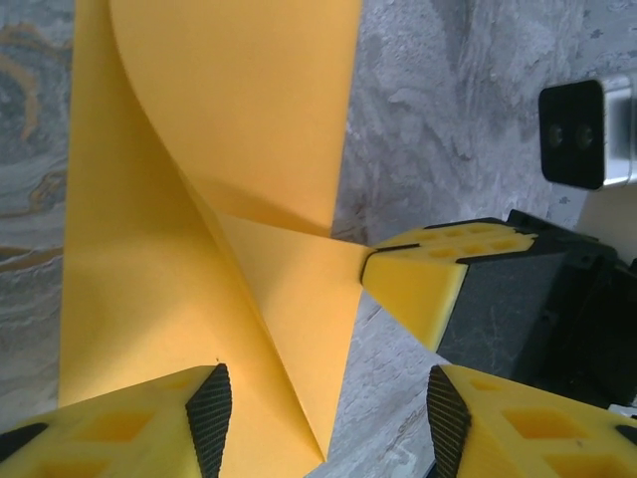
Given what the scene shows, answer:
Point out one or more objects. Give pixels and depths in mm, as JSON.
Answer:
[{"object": "paper", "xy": [159, 249], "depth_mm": 103}]

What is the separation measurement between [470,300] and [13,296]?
0.423ft

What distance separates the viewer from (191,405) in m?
0.07

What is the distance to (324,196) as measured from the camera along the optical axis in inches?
6.04

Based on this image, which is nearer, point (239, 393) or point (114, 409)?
point (114, 409)

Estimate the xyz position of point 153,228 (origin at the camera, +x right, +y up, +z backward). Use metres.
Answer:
(-0.044, 0.003, -0.101)

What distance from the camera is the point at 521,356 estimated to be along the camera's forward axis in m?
0.15

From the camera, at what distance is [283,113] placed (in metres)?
0.13

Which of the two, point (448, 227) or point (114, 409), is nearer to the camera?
point (114, 409)

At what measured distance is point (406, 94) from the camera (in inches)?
7.38

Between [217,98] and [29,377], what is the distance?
0.266ft

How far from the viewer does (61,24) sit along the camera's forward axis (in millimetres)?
77

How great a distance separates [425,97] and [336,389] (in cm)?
15.4

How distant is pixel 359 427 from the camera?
219 mm

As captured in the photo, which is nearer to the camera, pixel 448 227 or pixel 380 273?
pixel 380 273

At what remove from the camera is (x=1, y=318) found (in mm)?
79

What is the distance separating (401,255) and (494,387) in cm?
7.9

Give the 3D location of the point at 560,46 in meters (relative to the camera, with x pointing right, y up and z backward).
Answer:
(0.262, 0.213, -0.426)
